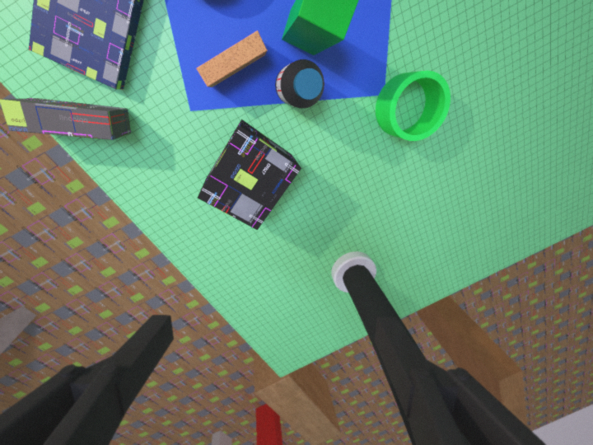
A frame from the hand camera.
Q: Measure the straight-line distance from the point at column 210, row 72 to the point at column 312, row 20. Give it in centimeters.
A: 14 centimeters.
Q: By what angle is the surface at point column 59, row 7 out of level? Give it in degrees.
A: 0 deg.
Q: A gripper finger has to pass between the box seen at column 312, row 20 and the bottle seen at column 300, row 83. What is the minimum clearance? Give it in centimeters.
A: 2 centimeters.
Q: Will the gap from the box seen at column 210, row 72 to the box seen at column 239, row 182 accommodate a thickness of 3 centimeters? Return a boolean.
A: True
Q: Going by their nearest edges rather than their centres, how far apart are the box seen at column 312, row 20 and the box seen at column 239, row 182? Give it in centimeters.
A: 12 centimeters.
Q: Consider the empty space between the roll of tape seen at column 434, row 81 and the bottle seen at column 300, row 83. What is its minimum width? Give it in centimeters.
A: 11 centimeters.
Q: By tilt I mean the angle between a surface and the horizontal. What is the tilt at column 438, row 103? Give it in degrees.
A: 90 deg.
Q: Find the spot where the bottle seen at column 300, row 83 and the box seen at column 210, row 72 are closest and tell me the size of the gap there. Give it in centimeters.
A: 3 centimeters.
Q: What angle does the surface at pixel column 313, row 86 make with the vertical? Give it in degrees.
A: 90 deg.
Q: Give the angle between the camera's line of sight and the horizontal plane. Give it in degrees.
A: 62 deg.
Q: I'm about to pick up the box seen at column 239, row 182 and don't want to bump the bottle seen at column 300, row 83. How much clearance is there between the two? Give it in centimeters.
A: 5 centimeters.
